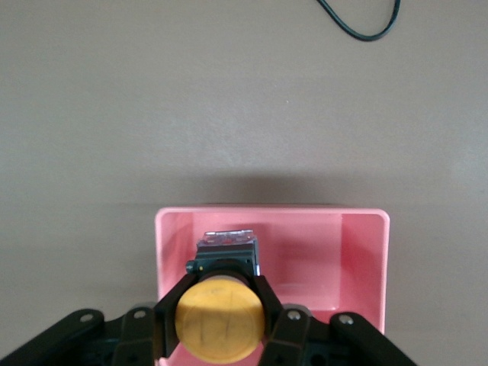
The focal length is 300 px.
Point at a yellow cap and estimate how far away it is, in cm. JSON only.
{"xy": [219, 322], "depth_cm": 12.1}
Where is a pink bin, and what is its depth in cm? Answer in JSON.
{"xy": [324, 255], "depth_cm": 25.1}
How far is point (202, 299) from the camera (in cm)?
12.1
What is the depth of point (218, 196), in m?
0.252
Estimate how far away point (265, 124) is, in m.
0.247
